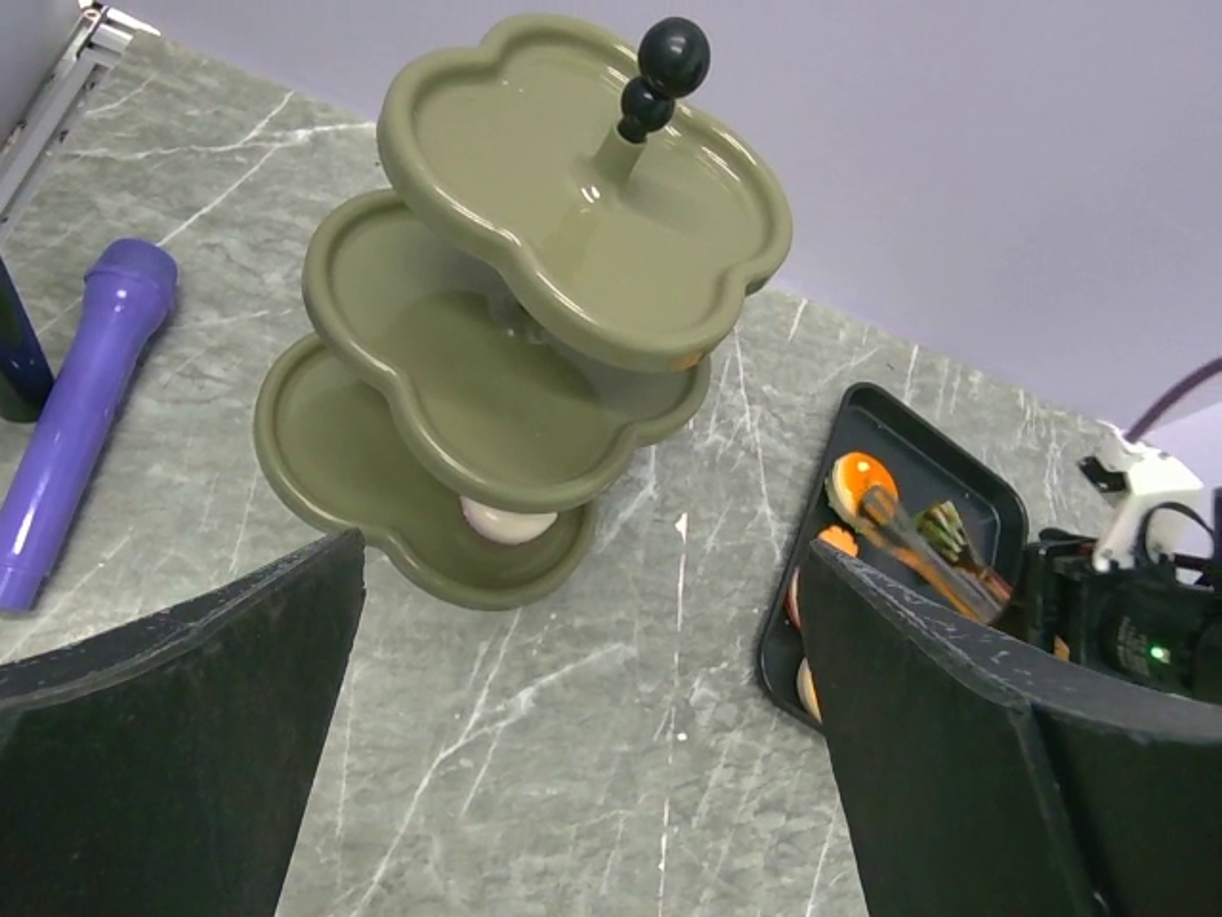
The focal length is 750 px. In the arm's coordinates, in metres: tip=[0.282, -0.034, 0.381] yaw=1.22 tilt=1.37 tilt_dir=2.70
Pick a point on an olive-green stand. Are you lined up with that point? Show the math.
Olive-green stand: at (520, 170)
Spot straight below the gripper: (342, 739)
Gap right in the image ≈ 0.008 m
Gap up in the image ≈ 0.214 m
Image right, in the arm's axes = (cos(yaw), sin(yaw)) = (cos(1.22), sin(1.22)) = (0.344, 0.939)
Image up, in the arm's axes = (-sin(yaw), cos(yaw)) = (-0.939, 0.344)
Move = gap right × image right + gap up × image up = 0.008 × (0.344, 0.939) + 0.214 × (-0.939, 0.344) = (-0.198, 0.081) m
Goal = tip + move = (0.282, -0.034) + (-0.198, 0.081) = (0.084, 0.047) m
Length of the move = √((-0.198)² + 0.081²) = 0.214 m
Lined up (within 0.02 m)? 0.214 ≥ 0.02, so no
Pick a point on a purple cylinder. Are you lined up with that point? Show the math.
Purple cylinder: at (134, 277)
Spot straight below the gripper: (342, 739)
Gap right in the image ≈ -0.173 m
Gap up in the image ≈ 0.252 m
Image right, in the arm's axes = (cos(yaw), sin(yaw)) = (cos(1.22), sin(1.22)) = (0.344, 0.939)
Image up, in the arm's axes = (-sin(yaw), cos(yaw)) = (-0.939, 0.344)
Move = gap right × image right + gap up × image up = -0.173 × (0.344, 0.939) + 0.252 × (-0.939, 0.344) = (-0.296, -0.076) m
Goal = tip + move = (0.282, -0.034) + (-0.296, -0.076) = (-0.014, -0.110) m
Length of the move = √((-0.296)² + (-0.076)²) = 0.306 m
Lined up (within 0.02 m)? 0.306 ≥ 0.02, so no
